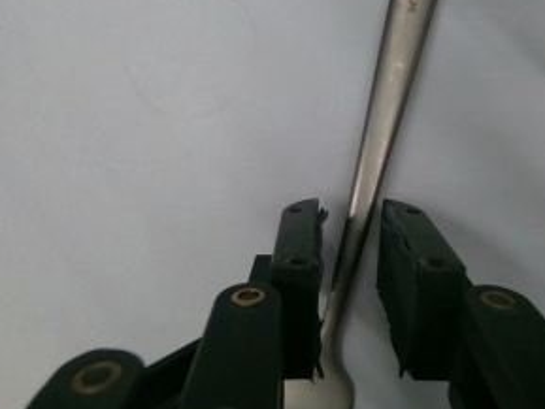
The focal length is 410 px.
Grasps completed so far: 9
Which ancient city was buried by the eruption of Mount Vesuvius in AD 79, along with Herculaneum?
The city was Pompeii.
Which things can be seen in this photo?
a metal utensil, gripper jaws, a pale surface
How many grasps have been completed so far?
9 grasps
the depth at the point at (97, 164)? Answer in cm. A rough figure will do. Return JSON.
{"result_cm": 12}
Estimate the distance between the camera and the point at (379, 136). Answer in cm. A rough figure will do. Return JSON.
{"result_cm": 11}
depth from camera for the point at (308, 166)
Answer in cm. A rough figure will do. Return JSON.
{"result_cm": 11}
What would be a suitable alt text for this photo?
A metal utensil lies between the two dark jaws of a gripper.
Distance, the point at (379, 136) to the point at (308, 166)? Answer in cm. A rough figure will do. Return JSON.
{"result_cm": 2}
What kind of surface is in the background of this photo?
It is a plain, smooth, pale white or grey surface.
